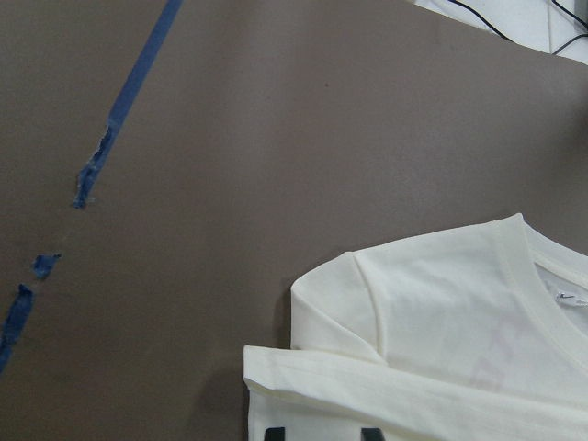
3D dist pixel [49, 357] to pixel [141, 55] - 193 mm
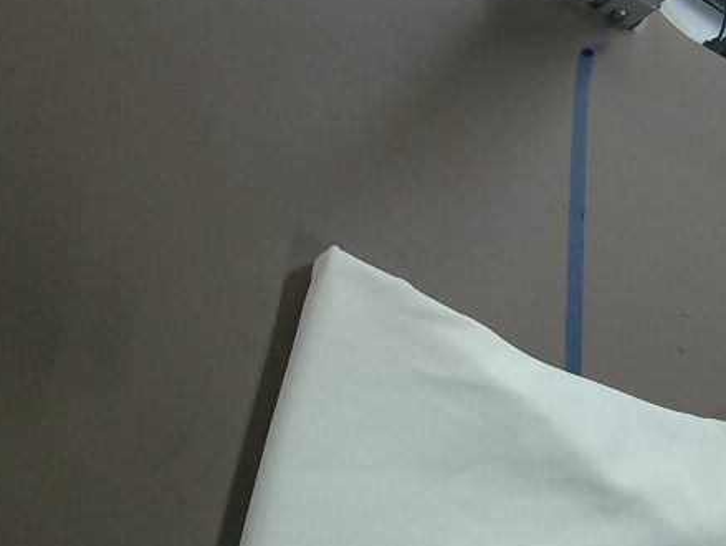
3D dist pixel [534, 449] to pixel [353, 374] - 92 mm
